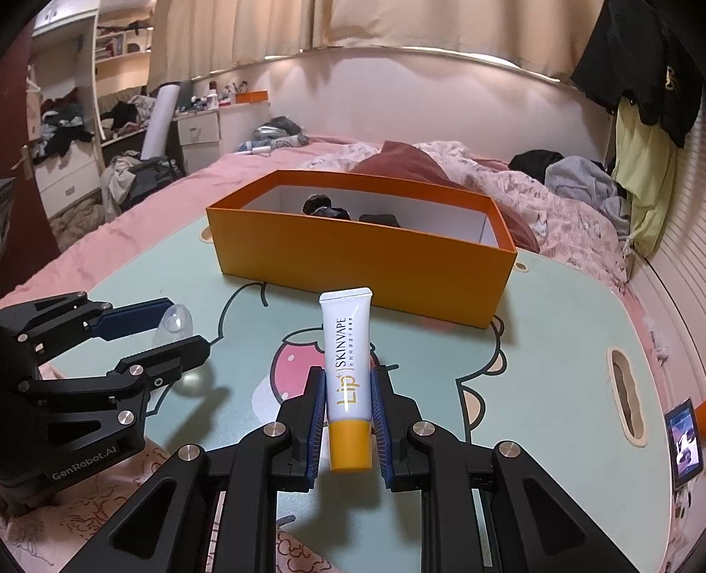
### Is the orange box located at 361,261 set back farther from the camera than point 124,439?
yes

### Could you estimate how much farther point 231,346 is from the camera than point 369,511? (Unit: cm) Tell me briefly.
7.9 cm.

### Work out which of the white lip-balm tube located at 349,380 and point 474,382 is closer to the camera. Answer in a sentence.
The white lip-balm tube located at 349,380 is closer to the camera.

### What's the camera's distance to point 378,491? (Unit: cm) Answer in a sentence.
It's about 10.8 cm away.

### distance from camera to point 395,511? (Unit: cm) Answer in a sentence.
The camera is 9.9 cm from point 395,511.

